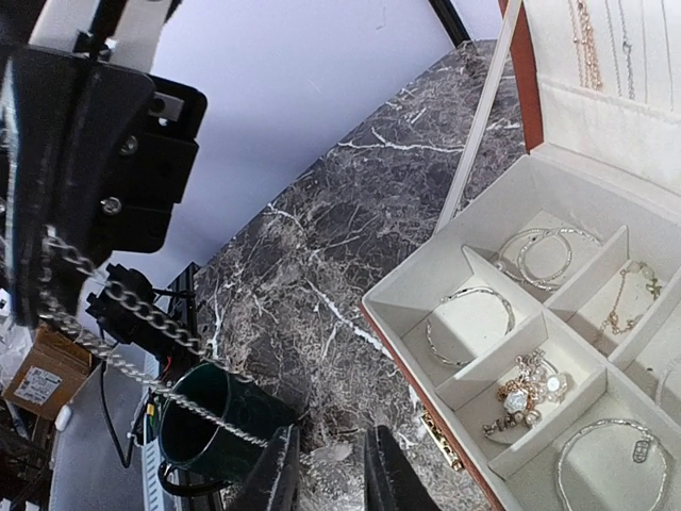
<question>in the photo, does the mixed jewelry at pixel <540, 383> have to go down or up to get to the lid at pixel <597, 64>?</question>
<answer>up</answer>
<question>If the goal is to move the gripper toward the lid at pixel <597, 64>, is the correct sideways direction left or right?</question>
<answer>right</answer>
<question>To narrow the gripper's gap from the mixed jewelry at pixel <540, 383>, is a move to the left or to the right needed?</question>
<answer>right</answer>
